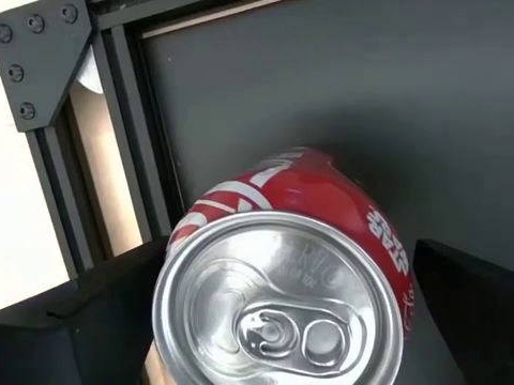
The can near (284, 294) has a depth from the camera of 2.7 in.
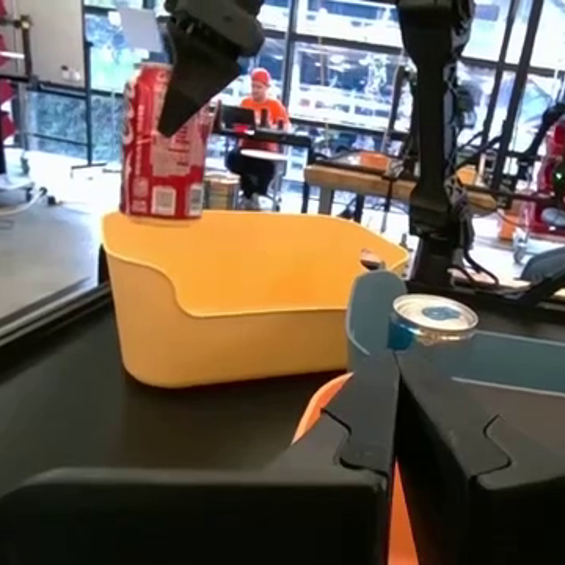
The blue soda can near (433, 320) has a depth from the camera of 12.0 in.
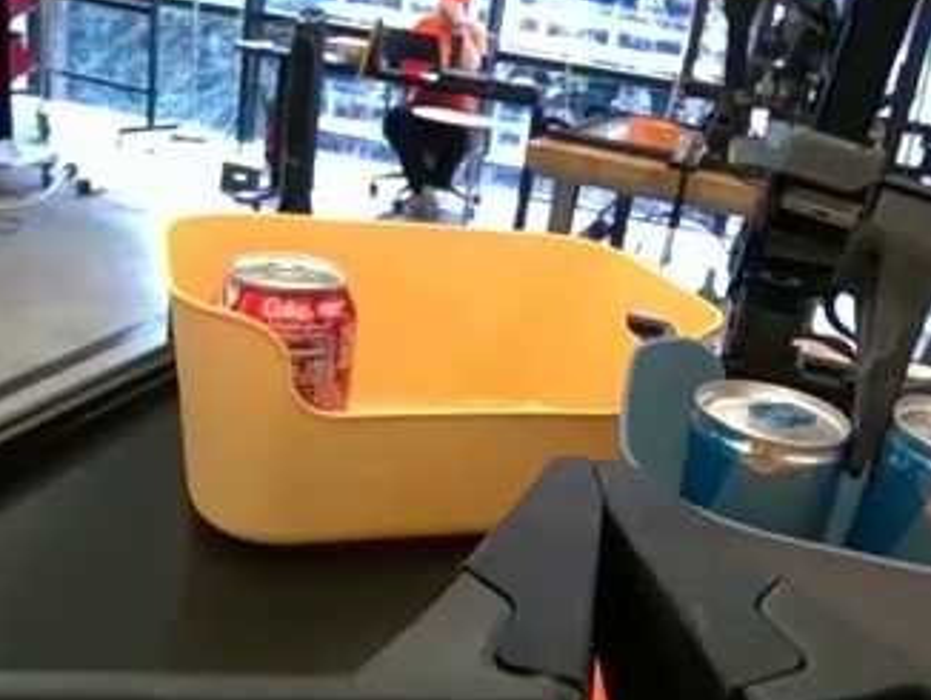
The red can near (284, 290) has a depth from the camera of 16.0 in.
